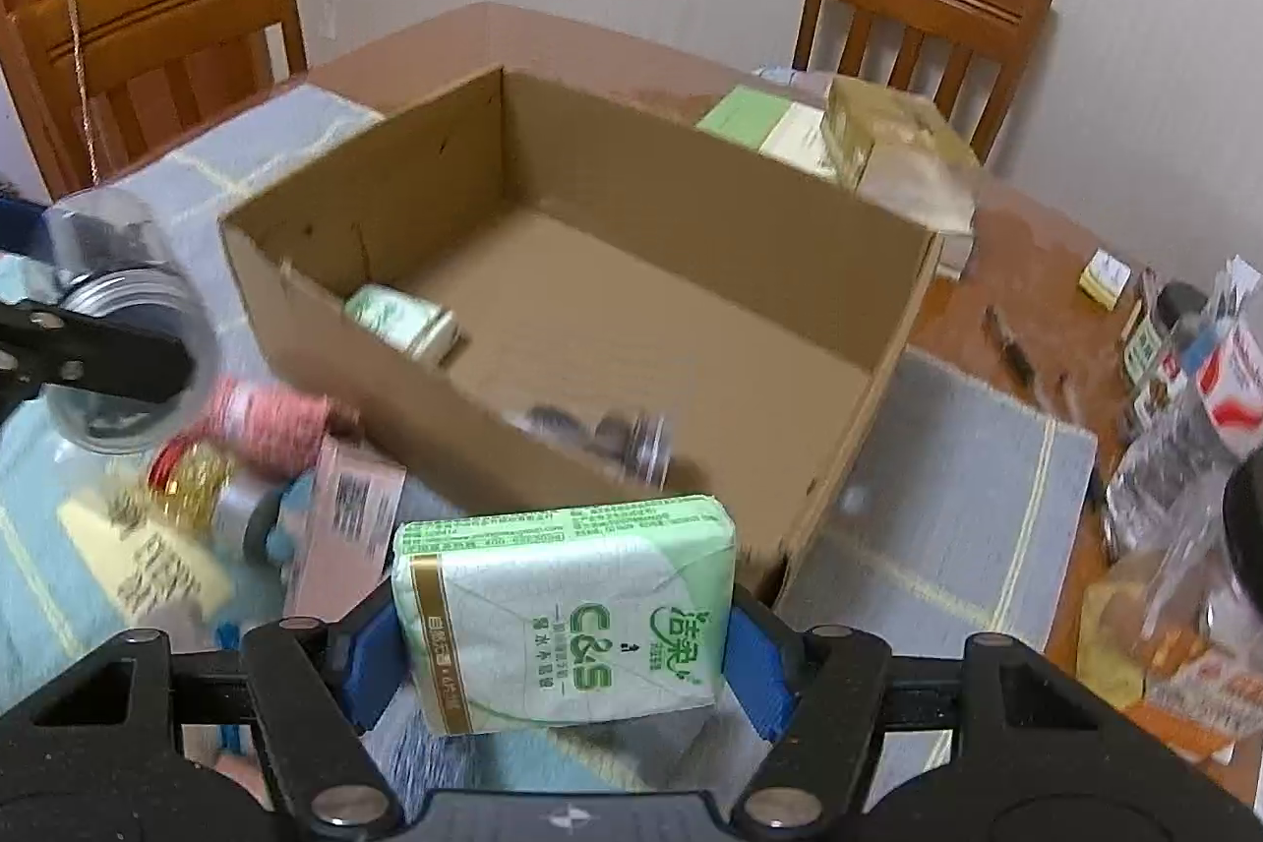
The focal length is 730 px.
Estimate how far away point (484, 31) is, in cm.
72.6
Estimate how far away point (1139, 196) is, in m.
0.88
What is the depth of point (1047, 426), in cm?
37.9
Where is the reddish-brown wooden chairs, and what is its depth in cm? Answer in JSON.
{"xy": [924, 11], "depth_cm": 89.3}
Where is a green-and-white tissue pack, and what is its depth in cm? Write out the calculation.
Pixel: (565, 624)
Edges: (403, 634), (730, 601)
Span in the image = √((730 − 403)² + (634 − 601)²) = 329 px
True span ≈ 5.5 cm
Depth = focal length × true span ÷ span in the image = 730 × 5.5 ÷ 329 = 12.2 cm
